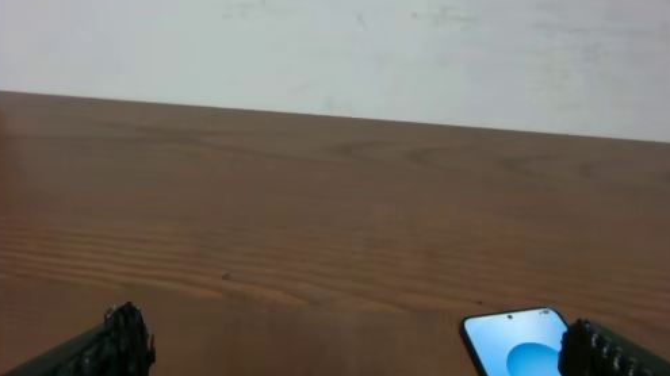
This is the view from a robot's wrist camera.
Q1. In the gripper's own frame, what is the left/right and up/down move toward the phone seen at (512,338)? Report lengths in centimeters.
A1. The sideways and vertical offset from the gripper's axis to the phone seen at (512,338) is 10.7 cm to the right and 15.1 cm down.

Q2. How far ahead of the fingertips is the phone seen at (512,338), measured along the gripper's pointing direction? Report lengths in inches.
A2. 6.0 in more.

